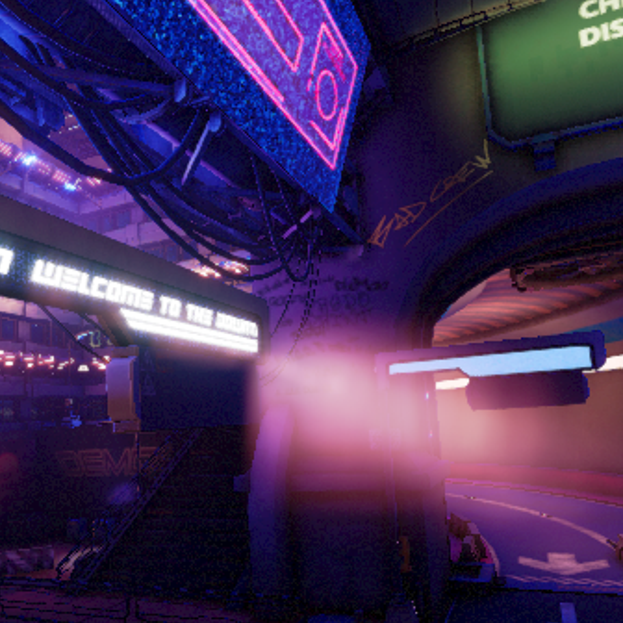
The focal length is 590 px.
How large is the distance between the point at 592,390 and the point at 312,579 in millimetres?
28911

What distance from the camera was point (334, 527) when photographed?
57.0 ft

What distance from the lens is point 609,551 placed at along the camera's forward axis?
23.8m

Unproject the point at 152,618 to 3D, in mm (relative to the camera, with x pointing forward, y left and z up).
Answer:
(16680, 4764, -9194)

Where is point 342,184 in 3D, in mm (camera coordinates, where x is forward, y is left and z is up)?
(18650, -830, 3794)

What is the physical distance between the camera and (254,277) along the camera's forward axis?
13.9 meters

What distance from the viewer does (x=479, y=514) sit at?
1316 inches

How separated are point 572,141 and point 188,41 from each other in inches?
484

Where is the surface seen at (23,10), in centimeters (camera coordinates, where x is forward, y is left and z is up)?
(635, 311, 320)

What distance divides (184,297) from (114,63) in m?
3.78

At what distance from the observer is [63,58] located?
8.36 meters

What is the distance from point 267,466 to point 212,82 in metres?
11.5

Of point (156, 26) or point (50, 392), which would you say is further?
point (50, 392)

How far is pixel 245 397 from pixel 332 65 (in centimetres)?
936

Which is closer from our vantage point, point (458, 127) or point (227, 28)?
point (227, 28)

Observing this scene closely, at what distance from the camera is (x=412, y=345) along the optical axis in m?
20.5

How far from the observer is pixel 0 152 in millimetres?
33795

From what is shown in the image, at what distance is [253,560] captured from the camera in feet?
55.1

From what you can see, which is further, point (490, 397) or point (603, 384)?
point (603, 384)

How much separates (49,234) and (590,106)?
16067 millimetres

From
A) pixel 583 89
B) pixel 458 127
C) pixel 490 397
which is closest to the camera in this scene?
pixel 490 397

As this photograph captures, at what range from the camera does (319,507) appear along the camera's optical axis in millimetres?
17612

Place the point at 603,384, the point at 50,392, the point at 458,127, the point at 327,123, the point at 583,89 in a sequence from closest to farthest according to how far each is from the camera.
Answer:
the point at 327,123 < the point at 583,89 < the point at 458,127 < the point at 50,392 < the point at 603,384
